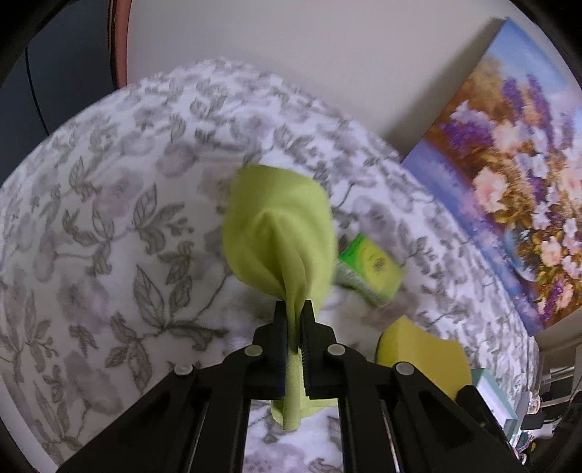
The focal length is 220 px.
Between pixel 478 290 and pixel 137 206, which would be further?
pixel 478 290

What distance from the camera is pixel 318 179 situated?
262 mm

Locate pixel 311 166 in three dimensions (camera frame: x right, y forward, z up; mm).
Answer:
(27, 269, 106)

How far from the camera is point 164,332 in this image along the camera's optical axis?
0.150m

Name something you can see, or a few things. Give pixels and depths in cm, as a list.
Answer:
- lime-green cloth (280, 233): 13.0 cm
- floral blanket (109, 226): 16.8 cm

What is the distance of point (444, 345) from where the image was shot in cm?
13.9

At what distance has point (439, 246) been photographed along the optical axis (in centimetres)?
28.1

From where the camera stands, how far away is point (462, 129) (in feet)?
0.772

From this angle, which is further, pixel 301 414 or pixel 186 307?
pixel 186 307

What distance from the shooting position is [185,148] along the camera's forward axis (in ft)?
0.756

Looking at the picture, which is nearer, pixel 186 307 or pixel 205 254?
pixel 186 307

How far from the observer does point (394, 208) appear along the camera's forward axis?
0.282 m

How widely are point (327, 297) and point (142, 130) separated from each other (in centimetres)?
32.0

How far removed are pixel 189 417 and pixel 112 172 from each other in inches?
10.67

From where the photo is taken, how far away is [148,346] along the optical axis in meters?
0.141

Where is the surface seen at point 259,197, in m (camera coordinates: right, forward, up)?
(-0.018, 0.126, 0.030)

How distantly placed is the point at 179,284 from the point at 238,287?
0.168 feet

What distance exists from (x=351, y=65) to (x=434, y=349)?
0.464m
